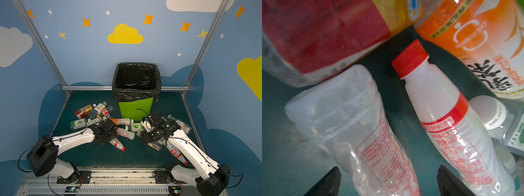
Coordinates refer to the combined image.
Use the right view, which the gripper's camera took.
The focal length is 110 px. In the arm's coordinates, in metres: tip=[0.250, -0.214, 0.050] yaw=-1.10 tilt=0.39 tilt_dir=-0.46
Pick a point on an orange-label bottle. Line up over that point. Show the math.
Orange-label bottle: at (479, 47)
Going straight down, the gripper lands at: (387, 170)
Gap right in the image ≈ 0.072 m
Gap up in the image ≈ 0.093 m
Image right, in the arm's axes = (cos(yaw), sin(yaw)) = (cos(-1.10), sin(-1.10)) = (0.454, -0.891)
Image up, in the arm's axes = (-sin(yaw), cos(yaw)) = (0.891, 0.454)
Move = gap right × image right + gap up × image up = 0.072 × (0.454, -0.891) + 0.093 × (0.891, 0.454) = (0.116, -0.022) m
New position = tip + move = (0.250, -0.214) + (0.116, -0.022) = (0.366, -0.236) m
Distance to move = √(0.116² + (-0.022)²) = 0.118 m
Already lined up (within 0.02 m)? 0.118 ≥ 0.02, so no
